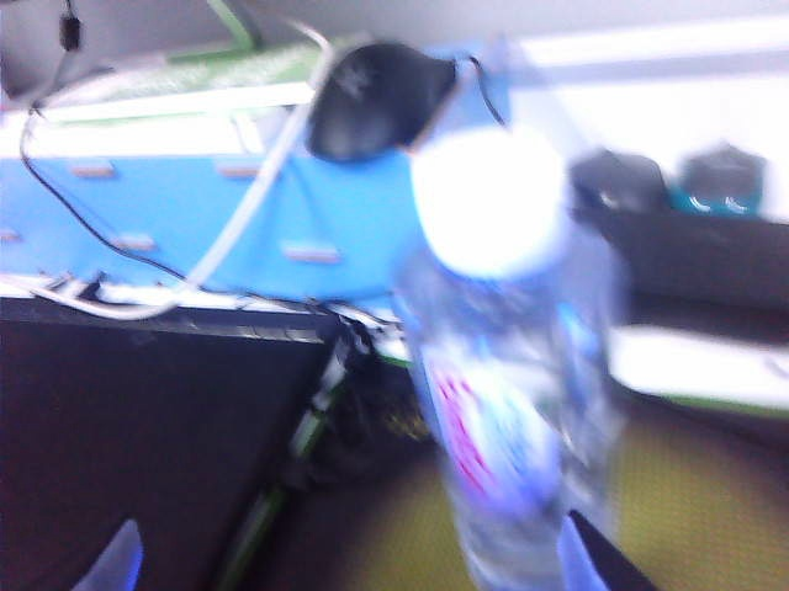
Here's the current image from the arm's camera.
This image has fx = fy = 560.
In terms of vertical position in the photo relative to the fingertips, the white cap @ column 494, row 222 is further up.
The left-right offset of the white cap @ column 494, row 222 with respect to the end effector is 2.9 cm right.
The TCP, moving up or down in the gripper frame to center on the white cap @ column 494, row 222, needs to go 3.0 cm up.
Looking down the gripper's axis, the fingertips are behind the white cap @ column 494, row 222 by 5.4 cm.
